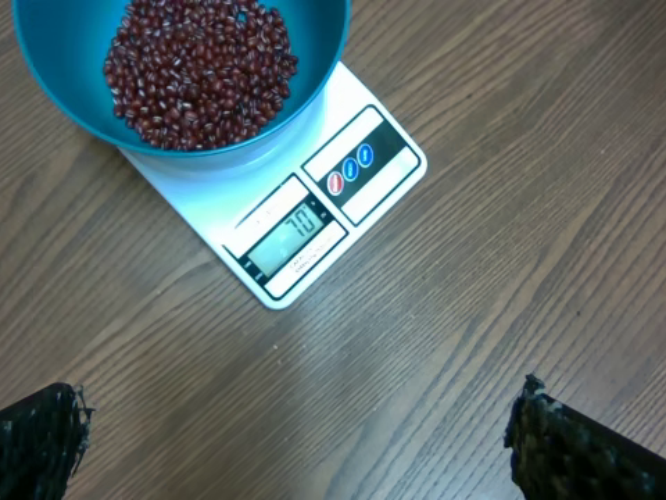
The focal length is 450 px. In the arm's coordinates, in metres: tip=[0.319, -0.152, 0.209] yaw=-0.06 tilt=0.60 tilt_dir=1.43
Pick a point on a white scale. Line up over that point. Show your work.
White scale: pixel (279, 200)
Going straight down, the gripper lands at: (281, 344)
Error right in the image ≈ -0.004 m
Error up in the image ≈ 0.094 m
Image right, in the arm's axes = (cos(yaw), sin(yaw)) = (cos(-0.06), sin(-0.06)) = (0.998, -0.060)
Image up, in the arm's axes = (-sin(yaw), cos(yaw)) = (0.060, 0.998)
Move = error right · image right + error up · image up = -0.004 · (0.998, -0.060) + 0.094 · (0.060, 0.998) = (0.002, 0.094) m
Goal = tip + move = (0.319, -0.152) + (0.002, 0.094) = (0.321, -0.058) m
Distance to move = √(0.002² + 0.094²) = 0.094 m
Lined up before moving (within 0.02 m)? 0.094 ≥ 0.02, so no
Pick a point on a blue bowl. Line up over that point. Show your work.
Blue bowl: pixel (67, 28)
Going straight down, the gripper lands at: (281, 344)
Error right in the image ≈ -0.125 m
Error up in the image ≈ 0.177 m
Image right, in the arm's axes = (cos(yaw), sin(yaw)) = (cos(-0.06), sin(-0.06)) = (0.998, -0.060)
Image up, in the arm's axes = (-sin(yaw), cos(yaw)) = (0.060, 0.998)
Move = error right · image right + error up · image up = -0.125 · (0.998, -0.060) + 0.177 · (0.060, 0.998) = (-0.114, 0.184) m
Goal = tip + move = (0.319, -0.152) + (-0.114, 0.184) = (0.205, 0.032) m
Distance to move = √((-0.114)² + 0.184²) = 0.216 m
Lined up before moving (within 0.02 m)? 0.216 ≥ 0.02, so no
